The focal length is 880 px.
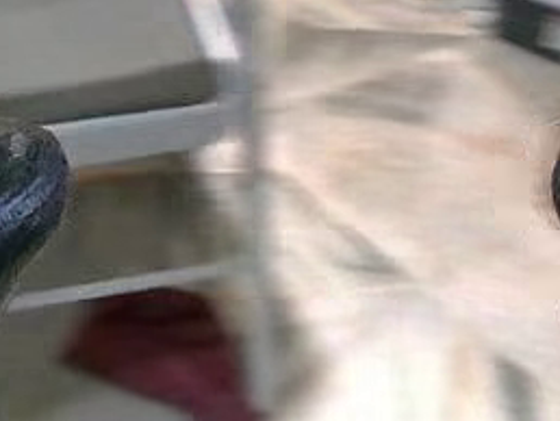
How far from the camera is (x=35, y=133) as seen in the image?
95 millimetres

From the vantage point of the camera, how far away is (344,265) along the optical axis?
116.8 cm

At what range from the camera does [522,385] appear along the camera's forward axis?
3.428 feet

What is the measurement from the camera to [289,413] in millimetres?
999

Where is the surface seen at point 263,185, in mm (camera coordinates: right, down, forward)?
(-19, -26, 851)

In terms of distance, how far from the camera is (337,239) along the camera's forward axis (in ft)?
3.94

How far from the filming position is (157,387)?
1.01m

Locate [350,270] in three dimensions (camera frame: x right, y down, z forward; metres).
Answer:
(0.089, 0.076, 1.162)

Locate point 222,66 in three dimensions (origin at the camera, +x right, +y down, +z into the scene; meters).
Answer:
(-0.054, -0.130, 0.770)

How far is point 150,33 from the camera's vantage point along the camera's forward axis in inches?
30.92

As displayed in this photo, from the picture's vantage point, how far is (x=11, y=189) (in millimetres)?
86

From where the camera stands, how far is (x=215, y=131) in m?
0.76
